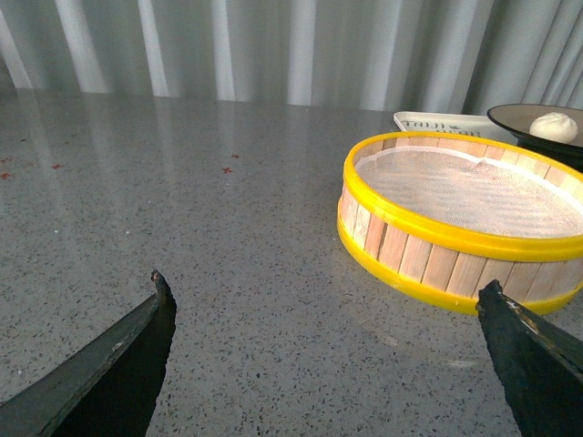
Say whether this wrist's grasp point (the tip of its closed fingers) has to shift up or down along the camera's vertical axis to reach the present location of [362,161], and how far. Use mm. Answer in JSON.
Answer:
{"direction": "up", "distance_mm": 85}

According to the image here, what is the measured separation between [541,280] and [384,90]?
1.823 feet

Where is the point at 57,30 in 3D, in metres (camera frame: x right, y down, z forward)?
(-0.458, -0.381, 0.708)

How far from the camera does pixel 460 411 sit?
7.85 inches

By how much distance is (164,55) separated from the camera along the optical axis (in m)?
0.699

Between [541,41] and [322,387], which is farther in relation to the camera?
[541,41]

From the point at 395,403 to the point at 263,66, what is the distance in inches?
26.73

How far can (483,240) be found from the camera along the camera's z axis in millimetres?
233

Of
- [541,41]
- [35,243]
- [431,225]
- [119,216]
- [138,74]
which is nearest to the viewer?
[431,225]

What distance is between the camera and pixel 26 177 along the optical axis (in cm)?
41.8

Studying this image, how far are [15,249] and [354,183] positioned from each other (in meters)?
0.287

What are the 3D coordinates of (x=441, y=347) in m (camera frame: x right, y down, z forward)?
(0.098, 0.081, 0.237)

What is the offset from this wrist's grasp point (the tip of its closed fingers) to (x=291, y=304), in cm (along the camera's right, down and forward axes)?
(-0.9, 3.7, 16.2)

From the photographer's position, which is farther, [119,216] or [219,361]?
[119,216]

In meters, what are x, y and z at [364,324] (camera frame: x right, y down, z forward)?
(0.051, 0.069, 0.251)

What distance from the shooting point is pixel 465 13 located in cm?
62.8

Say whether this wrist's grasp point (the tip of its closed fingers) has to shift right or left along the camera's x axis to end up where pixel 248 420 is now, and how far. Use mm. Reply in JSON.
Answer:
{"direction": "left", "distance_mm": 31}

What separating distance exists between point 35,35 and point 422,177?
797mm

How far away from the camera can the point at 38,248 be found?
0.998 feet

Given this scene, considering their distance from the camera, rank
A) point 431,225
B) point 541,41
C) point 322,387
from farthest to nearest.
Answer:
1. point 541,41
2. point 431,225
3. point 322,387

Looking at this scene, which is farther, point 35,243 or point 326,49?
point 326,49

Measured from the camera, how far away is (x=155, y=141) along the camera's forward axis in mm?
537

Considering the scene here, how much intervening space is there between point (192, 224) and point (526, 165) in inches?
13.66

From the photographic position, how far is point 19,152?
477 millimetres

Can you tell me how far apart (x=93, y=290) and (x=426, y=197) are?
0.302m

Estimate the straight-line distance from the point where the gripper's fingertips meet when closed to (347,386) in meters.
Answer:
0.132

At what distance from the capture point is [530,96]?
27.75 inches
